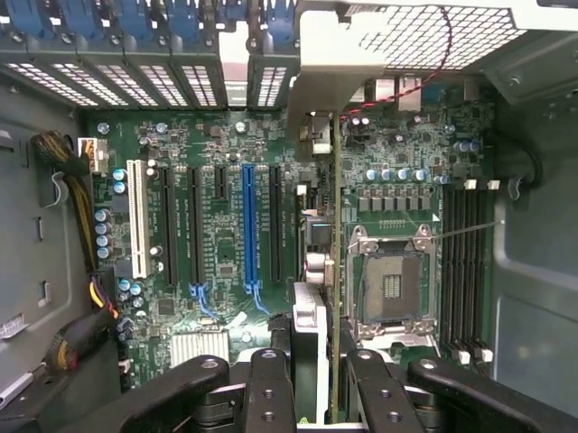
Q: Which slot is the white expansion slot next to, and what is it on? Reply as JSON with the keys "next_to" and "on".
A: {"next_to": "a black expansion slot", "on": "the green motherboard"}
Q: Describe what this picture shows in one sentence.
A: A black gripper reaches into an open desktop computer case, over a green motherboard with expansion slots, memory slots and a processor socket.
Q: How about the bare CPU socket near (x=390, y=280), does it exceed 3in across?
A: No.
